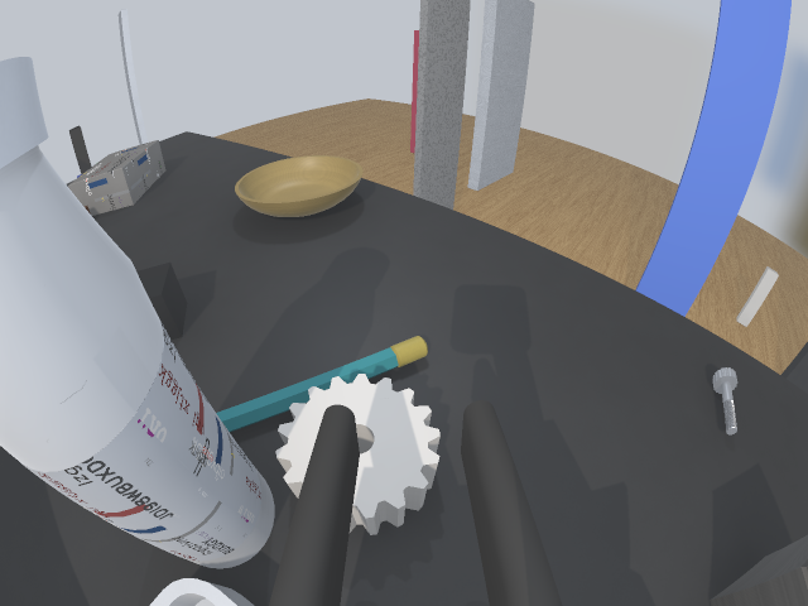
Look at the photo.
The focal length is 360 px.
Counting only the direction the gripper points, the bowl at x=299, y=184 is ahead of the jaw tips by 9.6 inches.
To center on the box at x=119, y=178, the arm must translate left.
Measured at the fingertips, my distance to the bolt at x=726, y=385 is 6.7 inches.
